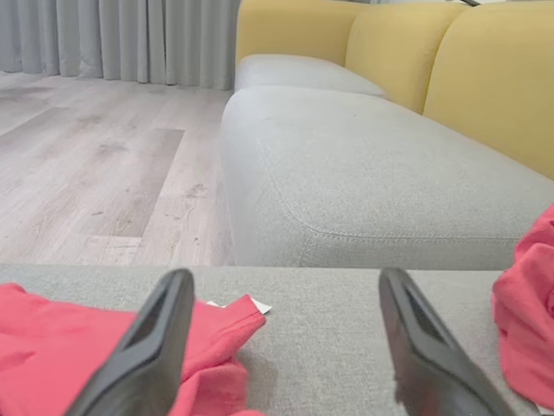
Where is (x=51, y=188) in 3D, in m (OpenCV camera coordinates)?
(-0.702, -0.060, 1.467)

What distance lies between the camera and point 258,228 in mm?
691

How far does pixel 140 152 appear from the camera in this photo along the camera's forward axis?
6.225 feet

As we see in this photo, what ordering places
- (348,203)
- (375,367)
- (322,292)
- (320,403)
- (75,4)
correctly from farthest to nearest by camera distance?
(75,4)
(348,203)
(322,292)
(375,367)
(320,403)

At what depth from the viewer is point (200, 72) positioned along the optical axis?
3506 mm

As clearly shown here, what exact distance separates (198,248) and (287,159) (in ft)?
1.606

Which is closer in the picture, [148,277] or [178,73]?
[148,277]

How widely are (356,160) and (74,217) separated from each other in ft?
2.876

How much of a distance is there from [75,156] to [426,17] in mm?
1369

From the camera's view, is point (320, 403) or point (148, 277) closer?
point (320, 403)

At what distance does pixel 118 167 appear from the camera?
169.5 centimetres

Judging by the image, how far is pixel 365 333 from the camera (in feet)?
0.987

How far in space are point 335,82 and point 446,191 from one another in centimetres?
127.8

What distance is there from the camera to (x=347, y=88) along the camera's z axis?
1.761 metres

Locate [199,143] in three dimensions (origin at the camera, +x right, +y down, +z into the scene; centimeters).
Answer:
(-33.8, -28.0, 208.4)

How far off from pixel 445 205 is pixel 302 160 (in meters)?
0.239

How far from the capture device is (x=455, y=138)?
1011 mm

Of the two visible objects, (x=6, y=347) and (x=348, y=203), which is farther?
(x=348, y=203)

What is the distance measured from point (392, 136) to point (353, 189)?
31.2cm

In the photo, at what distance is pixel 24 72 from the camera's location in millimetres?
3369

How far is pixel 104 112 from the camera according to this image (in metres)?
2.476

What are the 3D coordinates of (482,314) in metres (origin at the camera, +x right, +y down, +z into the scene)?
(0.153, 0.079, 0.339)

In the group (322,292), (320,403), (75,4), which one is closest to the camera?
(320,403)
